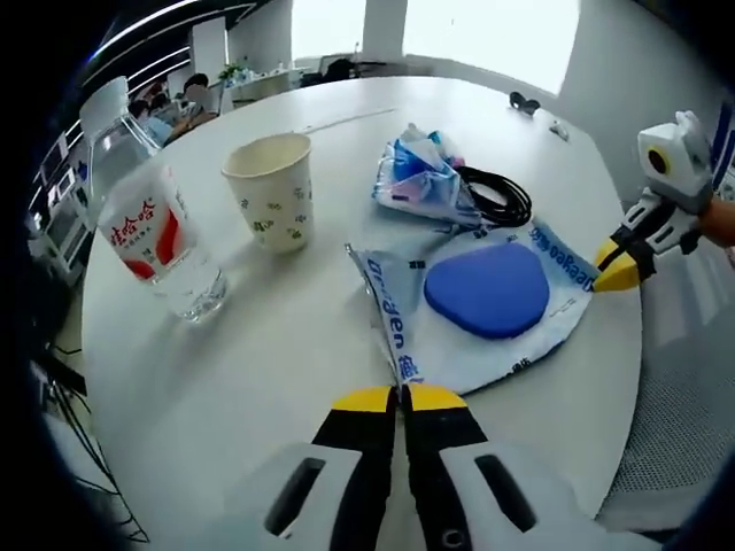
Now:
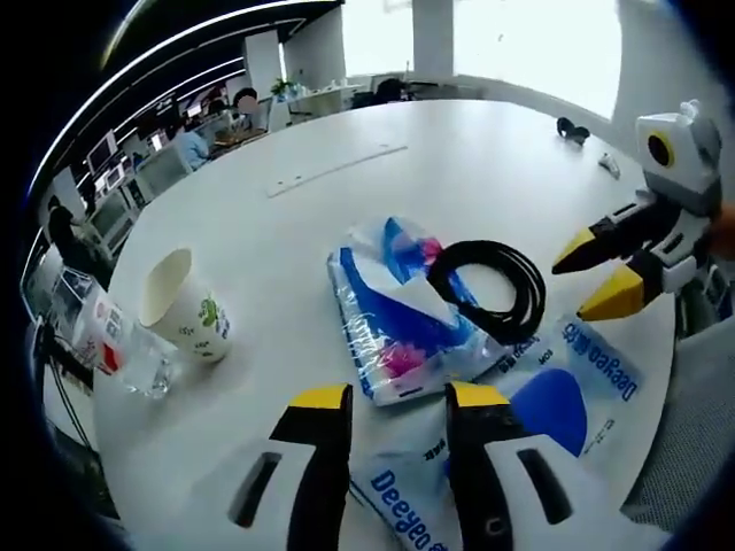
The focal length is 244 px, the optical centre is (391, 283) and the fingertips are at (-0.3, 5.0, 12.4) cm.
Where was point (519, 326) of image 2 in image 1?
[511, 217]
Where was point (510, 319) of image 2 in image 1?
[502, 211]
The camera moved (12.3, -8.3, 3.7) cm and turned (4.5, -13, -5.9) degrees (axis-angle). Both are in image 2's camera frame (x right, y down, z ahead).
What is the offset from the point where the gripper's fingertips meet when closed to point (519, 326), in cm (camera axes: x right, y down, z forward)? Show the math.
Match in image 1: (511, 217)
Lens distortion: too large to triangulate
Depth: about 17.1 cm
Right of the camera: about 10.1 cm
Down from the camera: about 3.4 cm
From the fingertips = (right, down, depth) - fingertips = (10.1, 3.4, 17.1) - (-0.3, 5.0, 12.4) = (10.4, -1.6, 4.7) cm
Would closing now pinch that exact spot? no
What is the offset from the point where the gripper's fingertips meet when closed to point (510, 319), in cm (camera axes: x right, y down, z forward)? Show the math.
Match in image 1: (502, 211)
Lens distortion: too large to triangulate
Depth: about 17.5 cm
Right of the camera: about 9.5 cm
Down from the camera: about 2.9 cm
From the fingertips = (right, down, depth) - fingertips = (9.5, 2.9, 17.5) - (-0.3, 5.0, 12.4) = (9.8, -2.1, 5.1) cm
Would closing now pinch that exact spot? no
